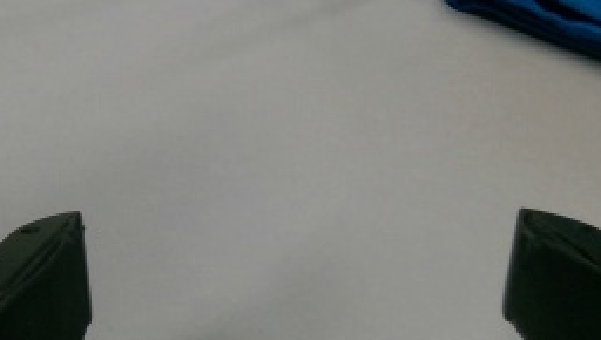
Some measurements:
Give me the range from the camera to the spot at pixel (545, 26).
0.289 m
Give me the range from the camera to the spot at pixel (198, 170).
0.185 m
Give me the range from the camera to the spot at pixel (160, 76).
0.216 m
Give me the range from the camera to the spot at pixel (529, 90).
0.258 m
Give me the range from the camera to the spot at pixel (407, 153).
0.212 m
